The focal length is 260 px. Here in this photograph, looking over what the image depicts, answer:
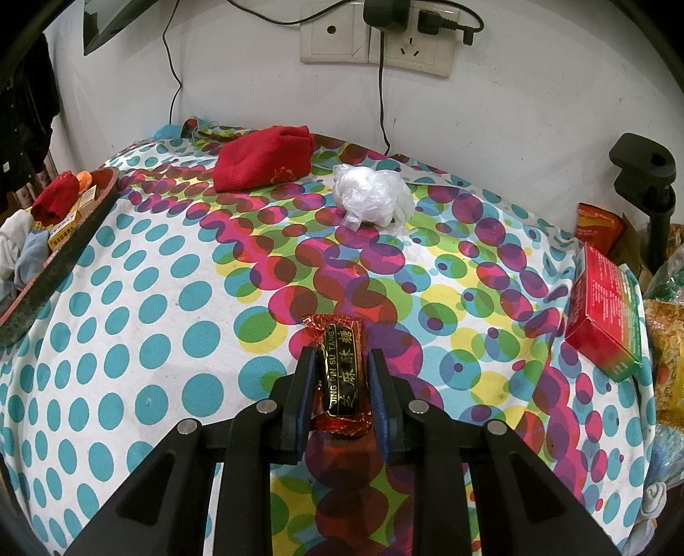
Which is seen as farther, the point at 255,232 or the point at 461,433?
the point at 255,232

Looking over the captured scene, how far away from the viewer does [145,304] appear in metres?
0.146

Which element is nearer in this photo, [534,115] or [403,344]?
[403,344]

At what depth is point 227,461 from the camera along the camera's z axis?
0.052 meters

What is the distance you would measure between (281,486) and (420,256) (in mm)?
164

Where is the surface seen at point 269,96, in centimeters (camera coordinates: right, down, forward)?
(-9.3, -25.7, 27.0)

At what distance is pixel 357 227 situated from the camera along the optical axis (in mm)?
193

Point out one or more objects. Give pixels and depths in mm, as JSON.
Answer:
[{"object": "red-wrapped candy bar", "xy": [339, 372], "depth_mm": 106}]

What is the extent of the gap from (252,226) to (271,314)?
8.8 cm

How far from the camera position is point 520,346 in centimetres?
13.0

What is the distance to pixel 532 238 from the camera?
180 mm

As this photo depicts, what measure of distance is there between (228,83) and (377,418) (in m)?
0.431

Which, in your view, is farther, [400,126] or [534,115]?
[400,126]

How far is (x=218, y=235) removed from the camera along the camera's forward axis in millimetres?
190

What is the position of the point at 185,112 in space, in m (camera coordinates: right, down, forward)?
(-0.277, -0.317, 0.328)

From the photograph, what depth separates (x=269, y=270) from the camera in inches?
6.60

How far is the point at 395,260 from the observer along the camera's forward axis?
176 mm

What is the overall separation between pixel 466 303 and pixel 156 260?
23.1cm
